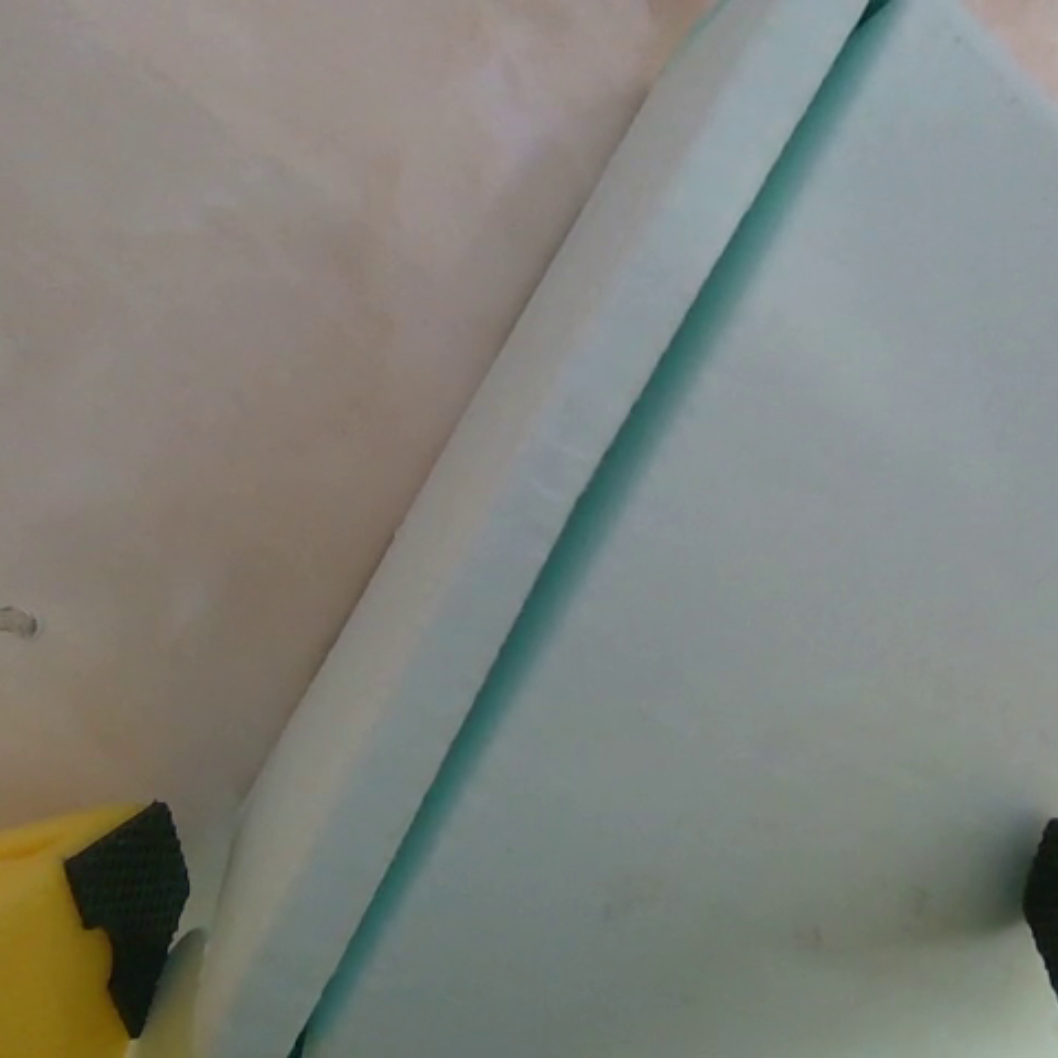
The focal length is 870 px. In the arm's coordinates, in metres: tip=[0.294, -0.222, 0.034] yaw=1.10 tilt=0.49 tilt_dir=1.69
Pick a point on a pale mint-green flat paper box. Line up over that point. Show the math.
Pale mint-green flat paper box: at (856, 662)
Spot straight below the gripper: (605, 852)
Offset right in the picture: about 0.017 m
Offset up in the picture: about 0.026 m
Picture right, in the arm's axes = (cos(yaw), sin(yaw)) = (cos(1.10), sin(1.10)) = (0.454, 0.891)
Picture up, in the arm's axes = (-sin(yaw), cos(yaw)) = (-0.891, 0.454)
Move = offset right * picture right + offset up * picture up = 0.017 * (0.454, 0.891) + 0.026 * (-0.891, 0.454) = (-0.015, 0.027) m
New position = tip + move = (0.294, -0.222) + (-0.015, 0.027) = (0.279, -0.195) m
Length of the move = sqrt((-0.015)^2 + 0.027^2) = 0.031 m
Lined up before moving (within 0.02 m)? 0.031 >= 0.02, so no
